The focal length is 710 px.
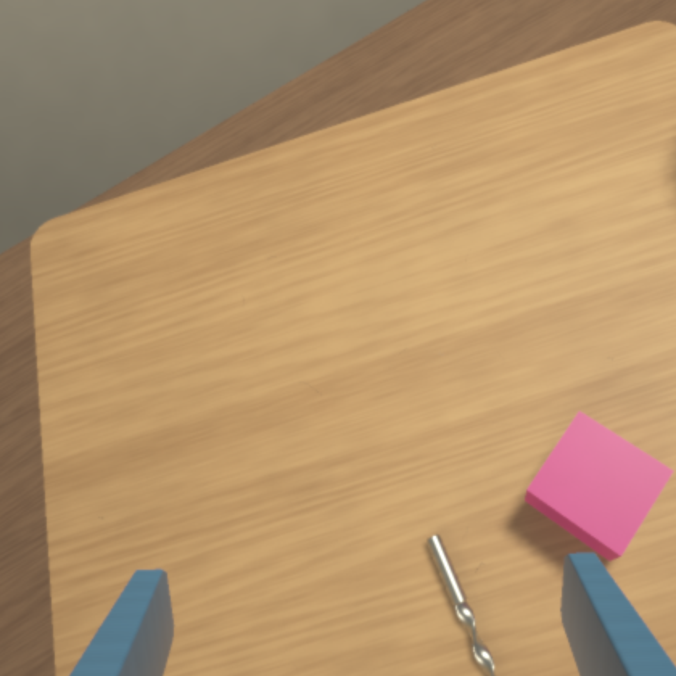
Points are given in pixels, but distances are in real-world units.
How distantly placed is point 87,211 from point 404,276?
19.9 centimetres

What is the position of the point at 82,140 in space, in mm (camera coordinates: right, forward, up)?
(-238, 664, 185)

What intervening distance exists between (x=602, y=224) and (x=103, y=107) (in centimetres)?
47.9

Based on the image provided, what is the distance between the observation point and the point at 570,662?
0.29 meters

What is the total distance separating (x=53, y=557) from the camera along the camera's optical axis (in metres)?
0.36

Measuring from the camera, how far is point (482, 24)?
0.42 m

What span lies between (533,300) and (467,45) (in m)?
0.17

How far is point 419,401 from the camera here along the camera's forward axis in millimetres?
345

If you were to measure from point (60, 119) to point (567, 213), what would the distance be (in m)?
0.47

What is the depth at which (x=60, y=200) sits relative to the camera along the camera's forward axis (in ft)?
2.33

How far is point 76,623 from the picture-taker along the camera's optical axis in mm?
343

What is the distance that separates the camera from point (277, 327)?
37.5 cm

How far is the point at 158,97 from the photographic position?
66.6 centimetres

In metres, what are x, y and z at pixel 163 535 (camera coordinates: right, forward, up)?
(-0.083, 0.349, -0.093)

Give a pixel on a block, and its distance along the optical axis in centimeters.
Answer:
(597,486), 28.4 centimeters
